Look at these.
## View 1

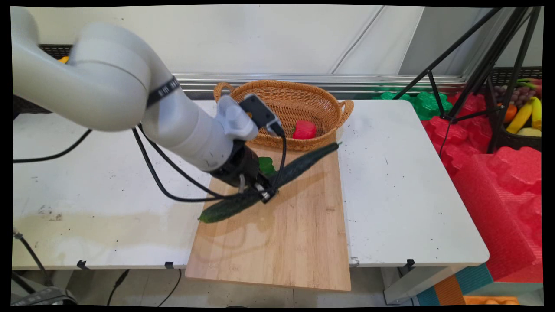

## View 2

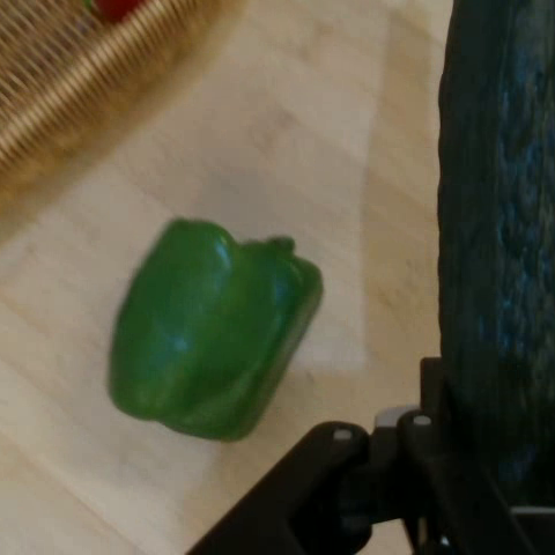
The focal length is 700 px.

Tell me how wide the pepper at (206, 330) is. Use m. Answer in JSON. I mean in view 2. {"value_m": 0.068}
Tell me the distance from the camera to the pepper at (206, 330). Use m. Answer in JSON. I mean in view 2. {"value_m": 0.252}
